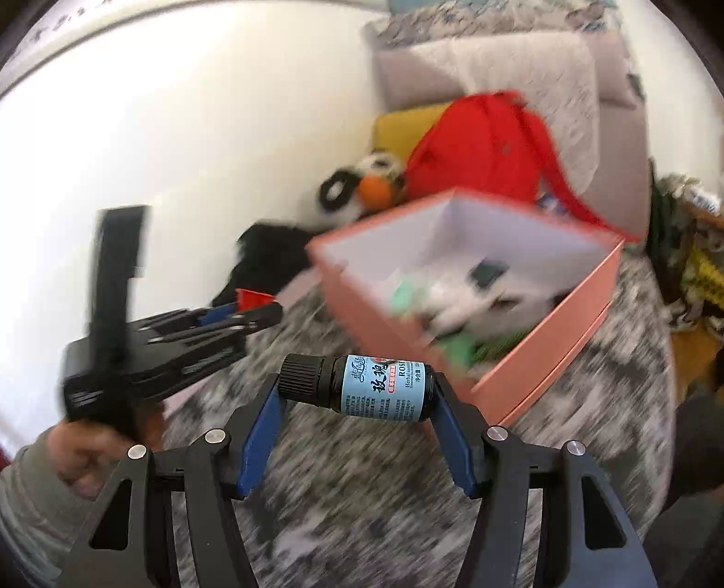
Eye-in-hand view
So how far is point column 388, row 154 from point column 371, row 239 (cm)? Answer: Estimated: 45.1 cm.
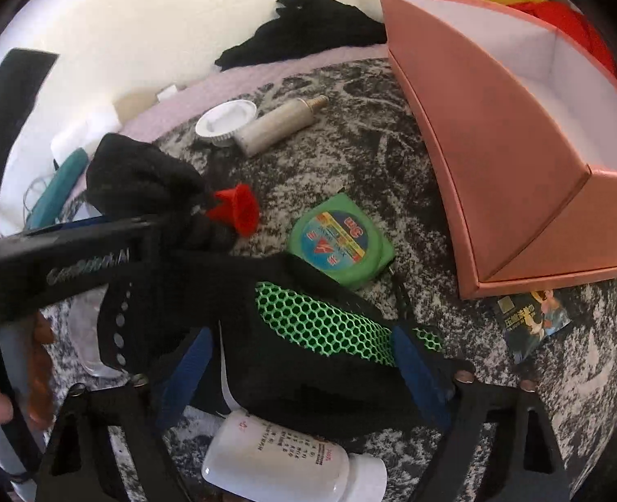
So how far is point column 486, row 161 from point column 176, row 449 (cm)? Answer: Estimated: 24.9 cm.
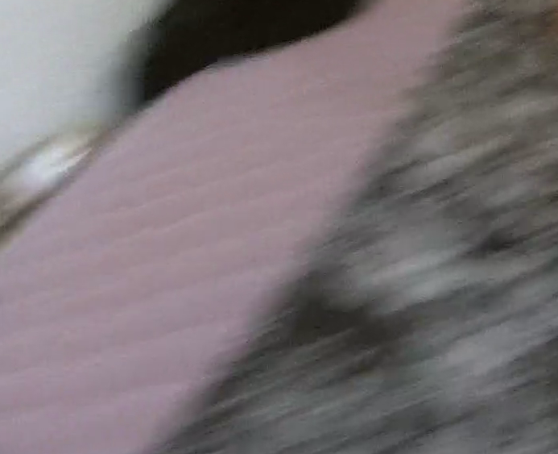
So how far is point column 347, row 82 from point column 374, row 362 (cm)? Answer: Estimated: 21.5 cm.
